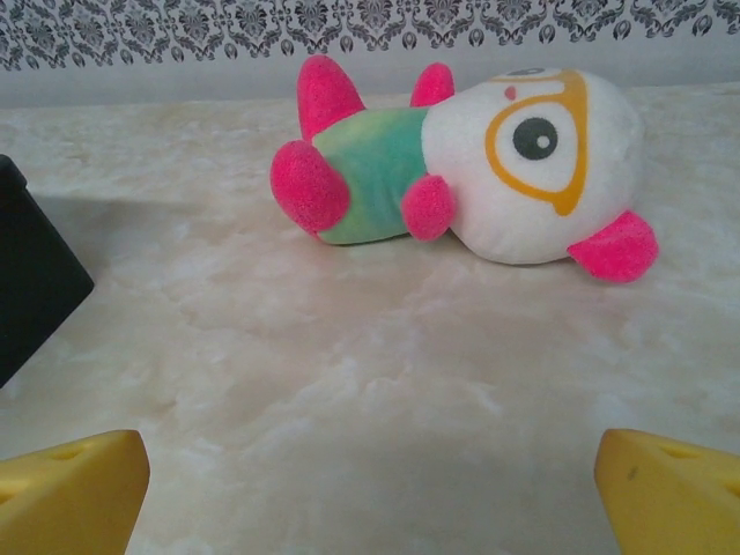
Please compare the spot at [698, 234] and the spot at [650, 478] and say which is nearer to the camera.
the spot at [650, 478]
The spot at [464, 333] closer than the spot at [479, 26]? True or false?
true
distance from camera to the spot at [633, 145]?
~21.0 cm
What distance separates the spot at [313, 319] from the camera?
~23.7 cm
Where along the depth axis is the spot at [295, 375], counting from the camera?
~21.3 cm
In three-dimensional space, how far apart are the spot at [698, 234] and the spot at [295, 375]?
~23.4 cm
